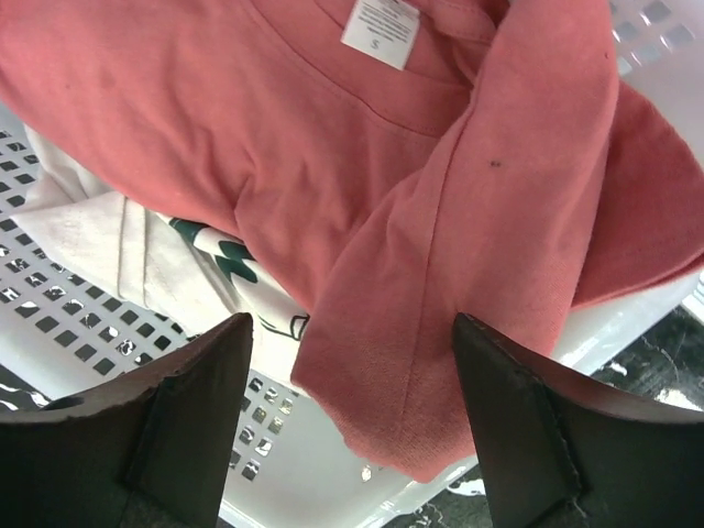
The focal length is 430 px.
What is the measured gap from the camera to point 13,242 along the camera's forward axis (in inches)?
7.93

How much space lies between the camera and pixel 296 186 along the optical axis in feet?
0.625

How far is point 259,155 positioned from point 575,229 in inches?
5.19

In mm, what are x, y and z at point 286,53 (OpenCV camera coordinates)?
(-29, -90, 179)

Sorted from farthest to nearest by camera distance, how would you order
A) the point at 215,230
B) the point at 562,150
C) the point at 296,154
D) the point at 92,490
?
the point at 215,230, the point at 296,154, the point at 562,150, the point at 92,490

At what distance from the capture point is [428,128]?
0.176m

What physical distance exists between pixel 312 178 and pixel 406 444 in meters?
0.113

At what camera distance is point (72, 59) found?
196 millimetres

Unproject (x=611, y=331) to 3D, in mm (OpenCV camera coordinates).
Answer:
(84, 21, 142)

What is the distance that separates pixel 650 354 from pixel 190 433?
26.1 cm

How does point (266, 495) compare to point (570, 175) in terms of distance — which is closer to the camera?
point (570, 175)

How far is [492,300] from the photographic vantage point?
137mm

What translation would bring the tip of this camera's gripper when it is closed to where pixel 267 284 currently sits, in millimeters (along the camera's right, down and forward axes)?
(-41, -12, 60)

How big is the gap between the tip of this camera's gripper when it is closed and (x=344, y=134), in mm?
81

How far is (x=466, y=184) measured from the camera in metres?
0.137

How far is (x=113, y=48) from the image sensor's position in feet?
0.630

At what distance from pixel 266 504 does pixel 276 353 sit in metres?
0.068

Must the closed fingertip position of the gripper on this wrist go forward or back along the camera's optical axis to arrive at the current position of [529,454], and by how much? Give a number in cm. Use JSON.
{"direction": "back", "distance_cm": 6.1}

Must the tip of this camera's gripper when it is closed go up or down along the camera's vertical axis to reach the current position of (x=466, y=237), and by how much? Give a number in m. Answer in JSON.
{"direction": "up", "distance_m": 0.030}

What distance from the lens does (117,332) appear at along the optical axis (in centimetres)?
20.5

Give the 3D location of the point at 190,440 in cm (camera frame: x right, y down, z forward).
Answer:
(-3.8, 3.9, 9.7)

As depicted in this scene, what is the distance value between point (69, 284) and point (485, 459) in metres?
0.200

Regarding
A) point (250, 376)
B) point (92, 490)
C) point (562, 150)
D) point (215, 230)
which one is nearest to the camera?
point (92, 490)

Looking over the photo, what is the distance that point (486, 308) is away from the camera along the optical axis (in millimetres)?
138

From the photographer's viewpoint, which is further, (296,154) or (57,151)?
(57,151)

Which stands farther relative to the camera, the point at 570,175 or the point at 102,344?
the point at 102,344

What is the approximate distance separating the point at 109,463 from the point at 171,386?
0.075ft
